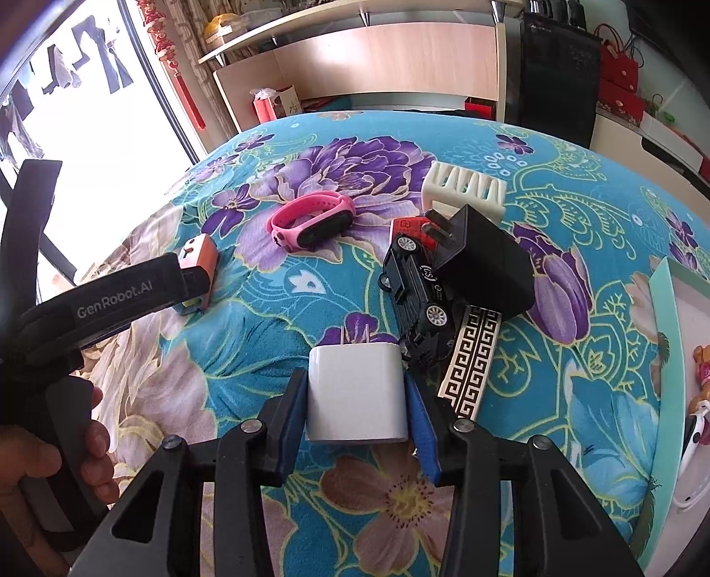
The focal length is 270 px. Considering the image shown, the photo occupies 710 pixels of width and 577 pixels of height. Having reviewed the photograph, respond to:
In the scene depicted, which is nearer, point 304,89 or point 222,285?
point 222,285

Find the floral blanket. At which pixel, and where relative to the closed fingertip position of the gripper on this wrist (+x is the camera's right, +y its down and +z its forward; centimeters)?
[249,337], offset (-6.5, -1.7, 2.8)

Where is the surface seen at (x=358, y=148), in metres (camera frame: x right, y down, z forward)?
(0.005, -0.176, 0.268)

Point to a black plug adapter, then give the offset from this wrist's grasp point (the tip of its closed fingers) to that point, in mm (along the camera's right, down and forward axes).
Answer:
(486, 262), offset (58, -56, -19)

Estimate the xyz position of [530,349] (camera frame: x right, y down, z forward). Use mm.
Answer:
(95, 24, 123)

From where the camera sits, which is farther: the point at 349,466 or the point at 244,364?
the point at 244,364

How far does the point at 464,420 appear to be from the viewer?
0.076 meters

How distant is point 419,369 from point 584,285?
5.23 inches

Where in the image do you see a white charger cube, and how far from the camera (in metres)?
[357,393], 0.104 metres

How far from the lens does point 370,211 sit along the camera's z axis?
0.203 meters

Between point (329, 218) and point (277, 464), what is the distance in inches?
6.23

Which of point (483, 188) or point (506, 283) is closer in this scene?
point (506, 283)

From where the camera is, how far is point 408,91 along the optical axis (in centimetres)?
103.1

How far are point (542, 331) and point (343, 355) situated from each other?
0.365 feet

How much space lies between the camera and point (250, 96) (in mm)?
1034

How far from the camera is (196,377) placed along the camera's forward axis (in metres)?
0.148

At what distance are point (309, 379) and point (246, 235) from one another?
0.159 m

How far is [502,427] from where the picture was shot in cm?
10.5

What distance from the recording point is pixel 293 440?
0.080 meters

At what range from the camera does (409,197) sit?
0.672 feet
